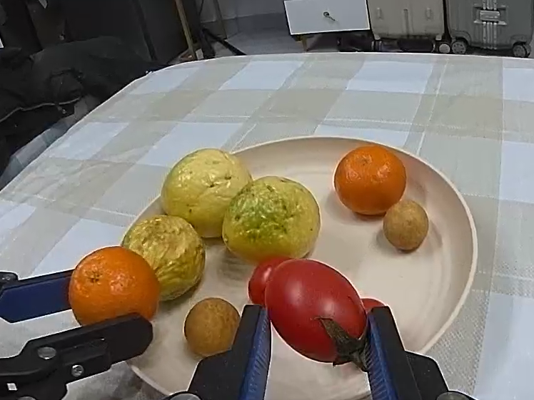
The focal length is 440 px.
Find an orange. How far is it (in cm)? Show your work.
Pixel: (372, 174)
Edge pixels: (345, 204), (395, 154)
Span in the image = √((395 - 345)² + (204 - 154)²) = 71 px
Physical span ≈ 4.2 cm
Depth = focal length × physical span / span in the image = 440 × 4.2 / 71 = 26.0 cm
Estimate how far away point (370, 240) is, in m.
0.250
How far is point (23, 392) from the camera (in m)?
0.095
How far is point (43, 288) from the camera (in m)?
0.160
